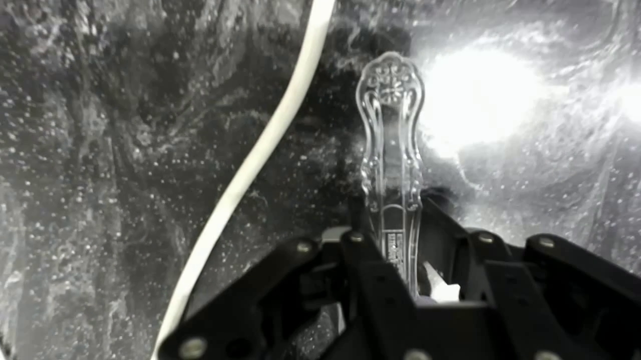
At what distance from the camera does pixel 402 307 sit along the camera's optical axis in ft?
0.281

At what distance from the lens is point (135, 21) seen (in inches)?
7.15

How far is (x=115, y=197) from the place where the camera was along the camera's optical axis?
0.667ft

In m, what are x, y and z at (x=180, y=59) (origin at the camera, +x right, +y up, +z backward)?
(-0.072, 0.061, -0.184)

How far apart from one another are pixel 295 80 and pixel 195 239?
0.104 m

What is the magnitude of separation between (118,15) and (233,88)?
0.066m

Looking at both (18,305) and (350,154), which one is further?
(18,305)

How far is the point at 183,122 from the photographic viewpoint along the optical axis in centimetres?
19.1

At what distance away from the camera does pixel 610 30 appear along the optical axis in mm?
168

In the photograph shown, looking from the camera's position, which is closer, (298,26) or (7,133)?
(298,26)

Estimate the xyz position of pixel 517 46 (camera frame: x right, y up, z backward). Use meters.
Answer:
(0.090, 0.063, -0.172)

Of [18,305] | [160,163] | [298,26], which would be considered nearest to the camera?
[298,26]

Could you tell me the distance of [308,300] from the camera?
0.393 ft

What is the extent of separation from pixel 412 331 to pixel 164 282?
178mm

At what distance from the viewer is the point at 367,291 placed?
0.092 meters

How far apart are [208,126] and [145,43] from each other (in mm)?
50

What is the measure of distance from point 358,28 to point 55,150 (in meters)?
0.173

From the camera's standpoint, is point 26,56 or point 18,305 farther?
point 18,305

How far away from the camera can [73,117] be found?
0.638ft

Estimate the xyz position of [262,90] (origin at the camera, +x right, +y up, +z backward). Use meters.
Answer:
(-0.031, 0.045, -0.185)

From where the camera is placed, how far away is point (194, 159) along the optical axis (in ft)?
0.640

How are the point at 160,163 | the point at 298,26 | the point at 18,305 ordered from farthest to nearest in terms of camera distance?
1. the point at 18,305
2. the point at 160,163
3. the point at 298,26

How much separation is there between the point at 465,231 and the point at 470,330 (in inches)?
1.94
